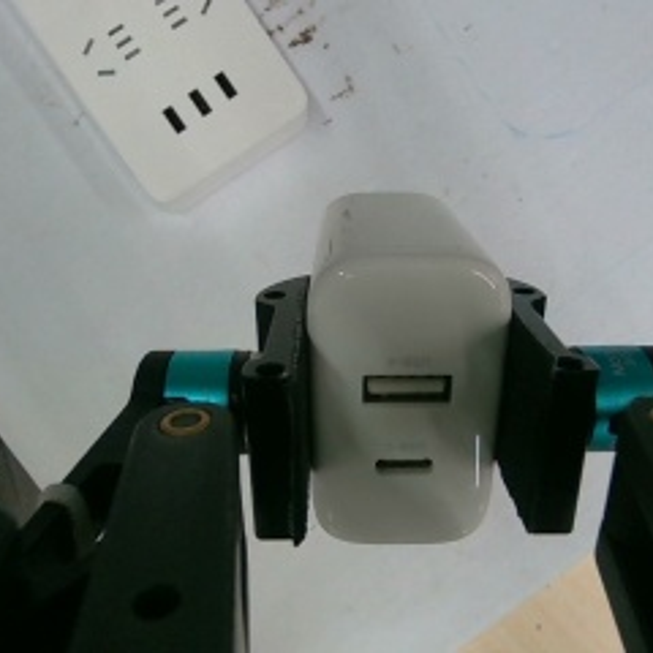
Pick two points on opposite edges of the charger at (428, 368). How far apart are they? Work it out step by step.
Real span ~ 3.1 cm
Endpoints: (314, 368), (501, 368)
Span in pixels = 501 - 314 = 187 px
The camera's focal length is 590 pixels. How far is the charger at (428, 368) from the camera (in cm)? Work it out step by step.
Distance = focal length * real span / span in pixels = 590 * 3.1 / 187 = 9.8 cm
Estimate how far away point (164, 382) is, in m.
0.092
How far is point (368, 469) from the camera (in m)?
0.103
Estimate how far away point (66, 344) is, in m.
0.295
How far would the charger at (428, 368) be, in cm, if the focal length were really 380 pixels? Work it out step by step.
Distance = focal length * real span / span in pixels = 380 * 3.1 / 187 = 6.3 cm
